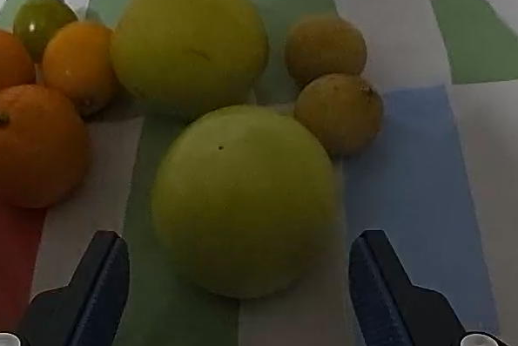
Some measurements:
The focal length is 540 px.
**In the picture, is the orange at (30,142) further left or further right than the round green fruit at (247,185)?
A) left B) right**
A)

**Does the round green fruit at (247,185) have a width above 10 cm?
A) No B) Yes**
A)

